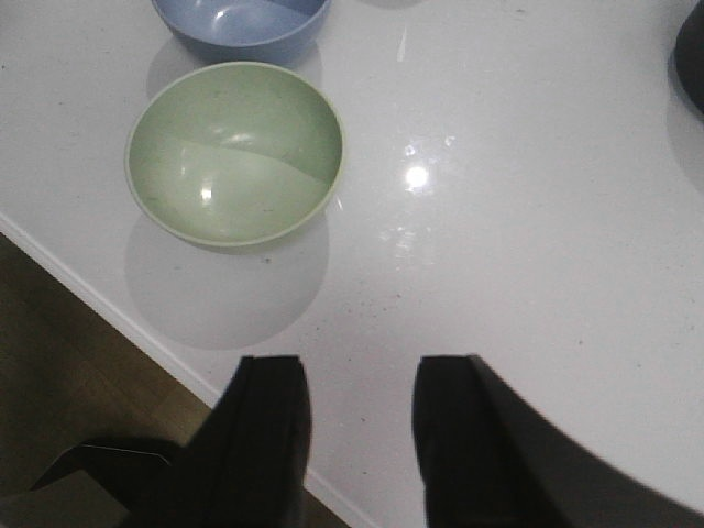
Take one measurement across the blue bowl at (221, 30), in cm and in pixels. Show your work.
Actual span ≈ 9.8 cm
Edge pixels: (174, 32), (317, 32)
Span in pixels = 317 − 174 = 143 px
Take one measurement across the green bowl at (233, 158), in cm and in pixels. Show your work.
Actual span ≈ 12.9 cm
Edge pixels: (125, 154), (341, 154)
Span in pixels = 341 − 125 = 216 px
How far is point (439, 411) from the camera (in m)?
0.094
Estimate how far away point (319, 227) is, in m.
0.375
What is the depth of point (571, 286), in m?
0.363
